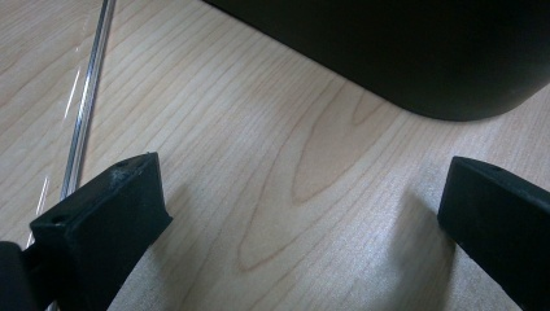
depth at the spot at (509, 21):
7.1 centimetres.
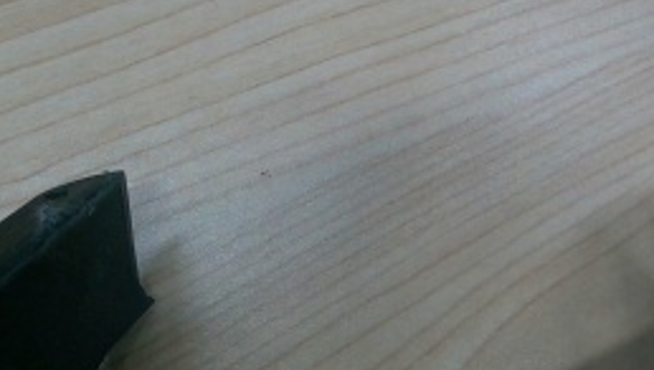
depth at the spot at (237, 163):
10.6 centimetres.
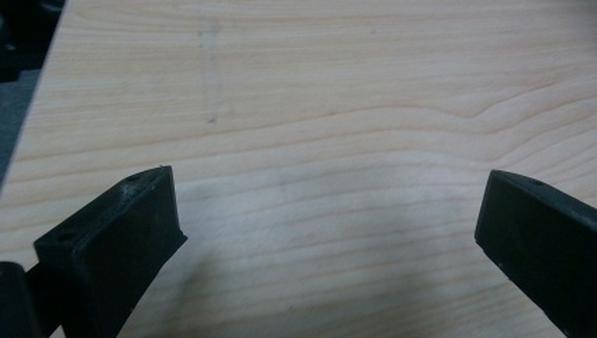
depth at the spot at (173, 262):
10.4 centimetres.
